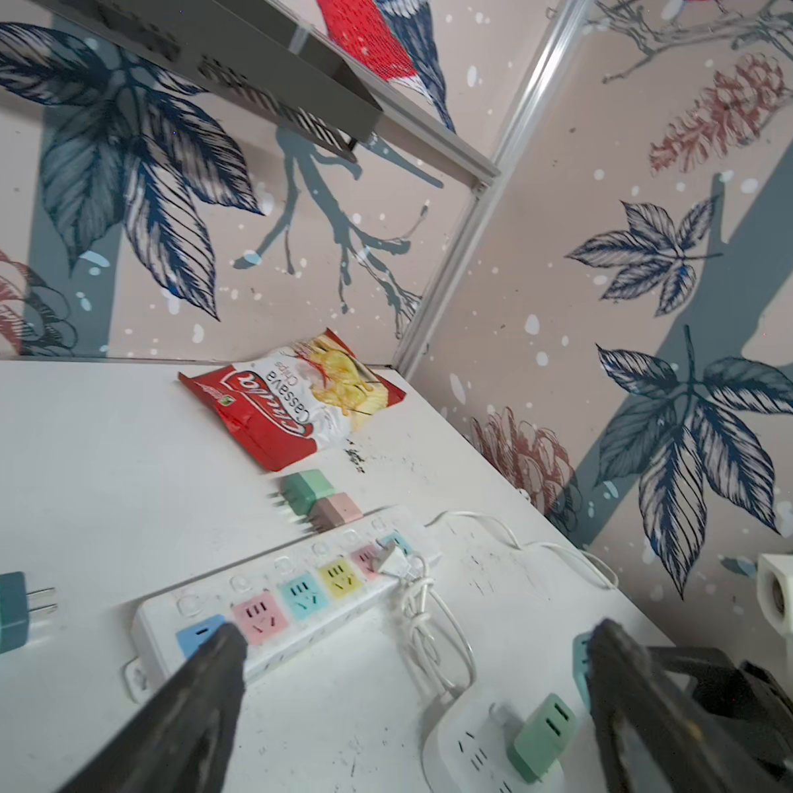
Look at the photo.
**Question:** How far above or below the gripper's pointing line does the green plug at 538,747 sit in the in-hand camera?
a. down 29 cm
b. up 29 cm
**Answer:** a

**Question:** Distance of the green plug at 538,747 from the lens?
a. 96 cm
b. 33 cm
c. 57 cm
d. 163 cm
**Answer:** b

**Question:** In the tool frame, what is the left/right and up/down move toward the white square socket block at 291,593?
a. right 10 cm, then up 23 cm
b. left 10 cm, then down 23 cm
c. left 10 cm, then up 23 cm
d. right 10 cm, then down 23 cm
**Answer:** b

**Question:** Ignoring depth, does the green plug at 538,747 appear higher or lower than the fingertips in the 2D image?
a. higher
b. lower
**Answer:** b

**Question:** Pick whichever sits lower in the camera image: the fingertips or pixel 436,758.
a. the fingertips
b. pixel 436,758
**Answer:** b

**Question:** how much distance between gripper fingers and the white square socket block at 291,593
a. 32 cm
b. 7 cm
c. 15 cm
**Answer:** a

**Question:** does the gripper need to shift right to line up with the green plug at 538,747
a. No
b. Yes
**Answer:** b

